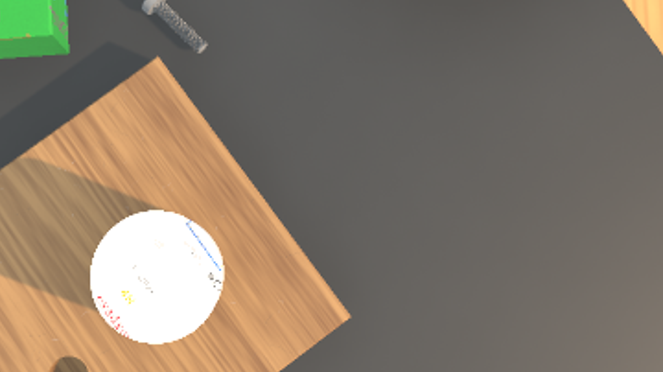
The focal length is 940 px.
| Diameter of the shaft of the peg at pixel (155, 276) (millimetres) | 37 mm |
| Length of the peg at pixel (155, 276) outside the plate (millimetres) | 33 mm |
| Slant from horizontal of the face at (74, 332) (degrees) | 0° |
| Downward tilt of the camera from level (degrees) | 83° |
